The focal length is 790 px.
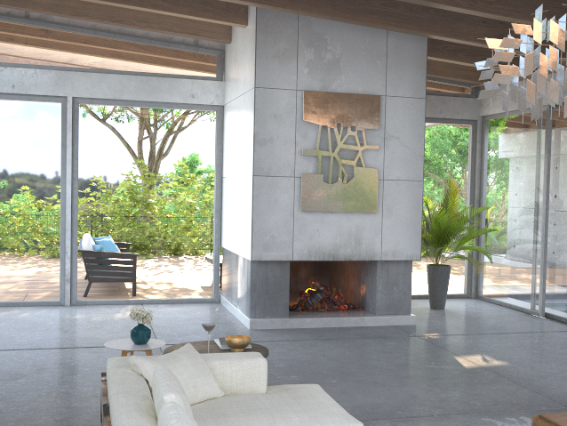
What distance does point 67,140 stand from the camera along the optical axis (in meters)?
10.3

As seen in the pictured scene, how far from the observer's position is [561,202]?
9.75 meters

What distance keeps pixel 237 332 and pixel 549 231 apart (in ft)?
14.1

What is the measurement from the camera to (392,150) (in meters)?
9.13

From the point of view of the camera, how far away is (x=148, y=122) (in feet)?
34.8

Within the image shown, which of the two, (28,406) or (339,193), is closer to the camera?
(28,406)

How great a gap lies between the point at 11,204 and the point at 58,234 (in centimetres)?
68

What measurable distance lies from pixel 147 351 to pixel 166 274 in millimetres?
5534

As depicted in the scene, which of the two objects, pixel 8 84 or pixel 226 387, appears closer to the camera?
pixel 226 387

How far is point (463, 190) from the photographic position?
11.7 metres

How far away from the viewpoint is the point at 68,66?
10.3 metres

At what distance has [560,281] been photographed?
9.73m

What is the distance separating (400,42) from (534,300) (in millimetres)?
3826

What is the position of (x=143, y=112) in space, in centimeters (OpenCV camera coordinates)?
(-184, -132, 1058)

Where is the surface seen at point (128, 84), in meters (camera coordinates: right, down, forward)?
(-2.01, -1.67, 10.46)

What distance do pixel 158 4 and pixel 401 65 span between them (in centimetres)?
282

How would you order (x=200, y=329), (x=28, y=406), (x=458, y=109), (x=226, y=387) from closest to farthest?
(x=226, y=387), (x=28, y=406), (x=200, y=329), (x=458, y=109)

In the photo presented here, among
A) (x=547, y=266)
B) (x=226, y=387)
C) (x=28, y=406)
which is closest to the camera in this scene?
(x=226, y=387)

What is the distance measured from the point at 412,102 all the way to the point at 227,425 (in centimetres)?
578

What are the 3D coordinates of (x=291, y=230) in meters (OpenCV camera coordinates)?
(0.09, 0.20, 8.88)

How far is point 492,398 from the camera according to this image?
19.5 ft

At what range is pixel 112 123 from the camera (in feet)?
34.4

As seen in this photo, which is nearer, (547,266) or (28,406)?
(28,406)
